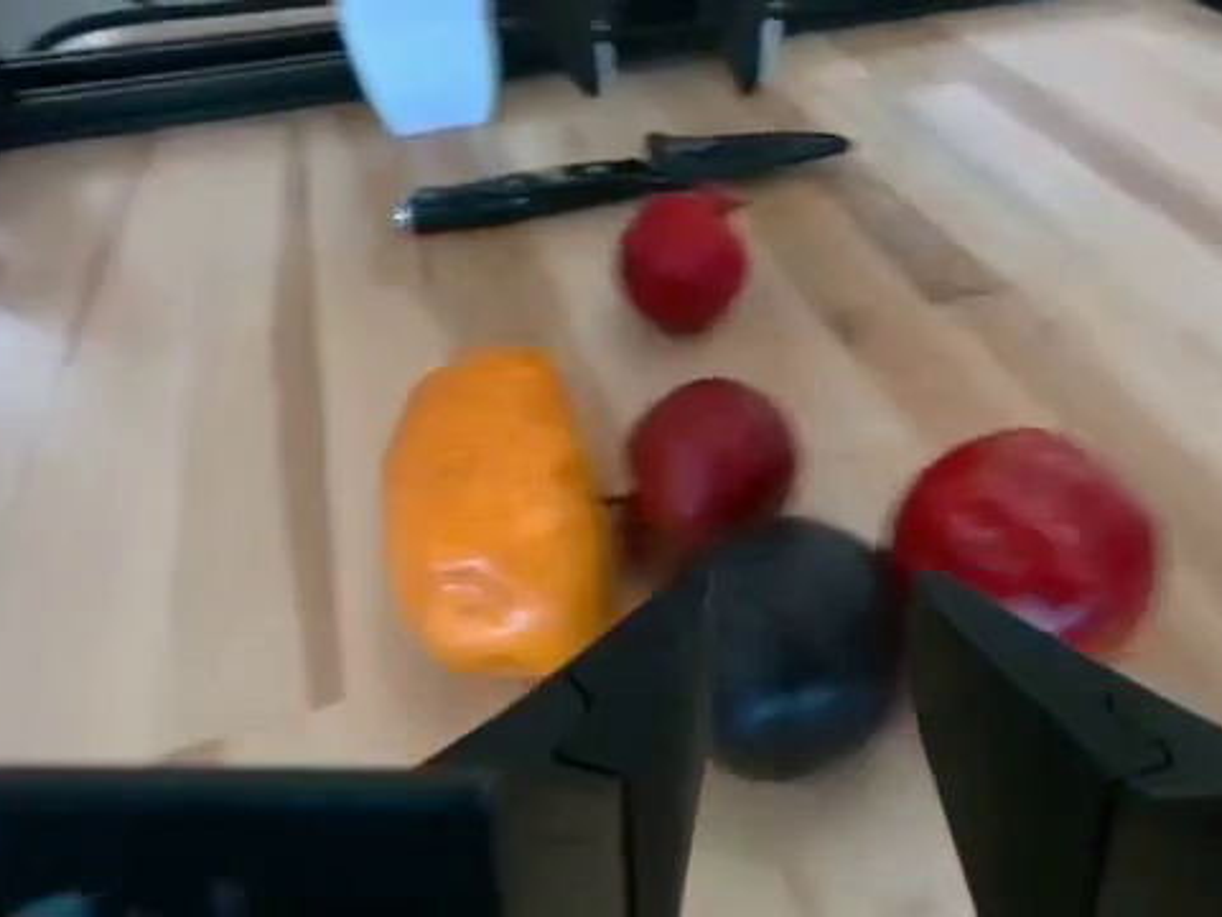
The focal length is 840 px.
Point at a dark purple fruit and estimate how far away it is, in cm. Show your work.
Location: (795, 635)
Edge pixels: (784, 519), (819, 766)
Size in the image = √((819 − 784)² + (766 − 519)²) = 249 px
Physical size ≈ 5.1 cm
Depth = focal length × physical size / size in the image = 840 × 5.1 / 249 = 17.2 cm
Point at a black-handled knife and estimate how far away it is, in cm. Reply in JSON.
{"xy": [607, 174], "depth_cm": 36.7}
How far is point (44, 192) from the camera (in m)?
0.38
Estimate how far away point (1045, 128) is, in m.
0.43
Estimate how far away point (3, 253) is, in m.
0.35
